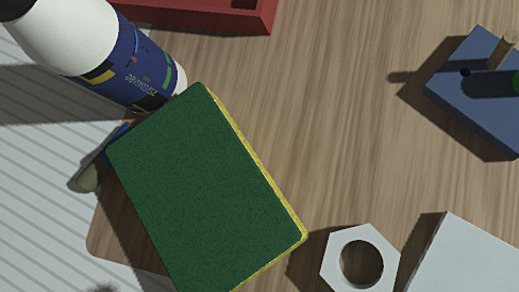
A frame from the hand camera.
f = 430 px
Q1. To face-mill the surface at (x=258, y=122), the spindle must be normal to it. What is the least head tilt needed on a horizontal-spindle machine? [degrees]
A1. 90 deg

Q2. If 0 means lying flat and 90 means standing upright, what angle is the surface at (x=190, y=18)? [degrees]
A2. 90 deg

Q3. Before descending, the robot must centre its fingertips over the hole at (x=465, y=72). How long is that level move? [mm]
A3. 147 millimetres

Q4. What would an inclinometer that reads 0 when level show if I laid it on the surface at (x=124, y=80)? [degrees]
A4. 90 deg

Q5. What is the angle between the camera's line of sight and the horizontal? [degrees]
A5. 71 deg

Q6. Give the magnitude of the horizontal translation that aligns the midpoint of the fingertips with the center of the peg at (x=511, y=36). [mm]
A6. 161 millimetres

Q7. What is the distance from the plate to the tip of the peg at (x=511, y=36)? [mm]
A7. 36 millimetres

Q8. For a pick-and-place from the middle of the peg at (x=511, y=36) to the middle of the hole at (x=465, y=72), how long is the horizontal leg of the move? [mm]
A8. 16 millimetres

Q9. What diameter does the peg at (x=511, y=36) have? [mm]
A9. 7 millimetres

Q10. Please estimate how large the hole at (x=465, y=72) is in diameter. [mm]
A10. 6 millimetres

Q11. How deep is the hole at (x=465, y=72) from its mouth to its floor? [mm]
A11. 11 millimetres

